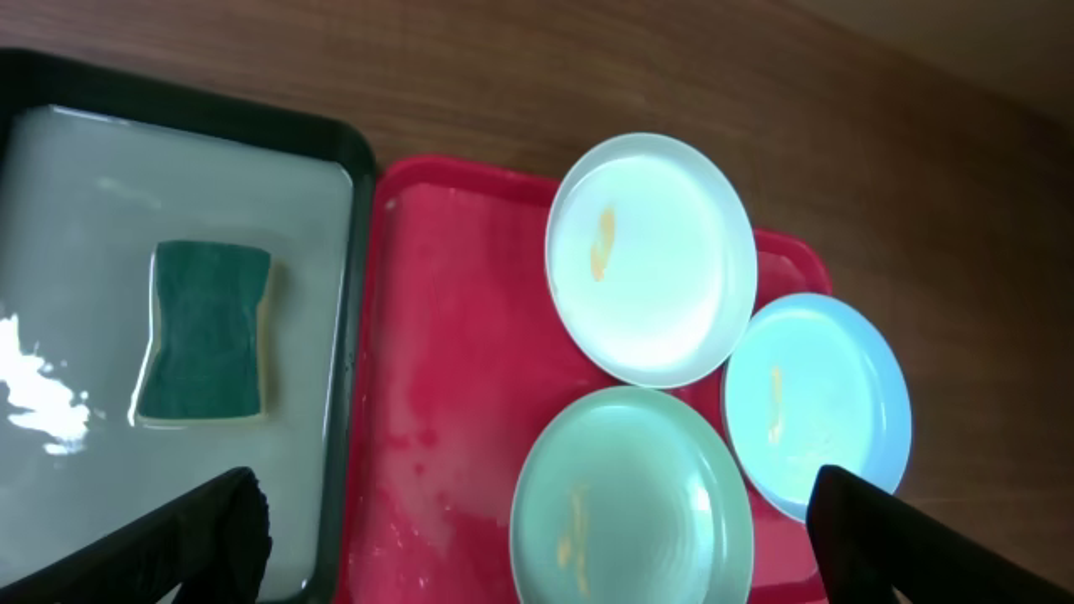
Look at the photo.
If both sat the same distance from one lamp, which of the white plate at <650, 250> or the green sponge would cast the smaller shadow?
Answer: the green sponge
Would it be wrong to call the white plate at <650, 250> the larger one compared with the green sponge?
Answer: no
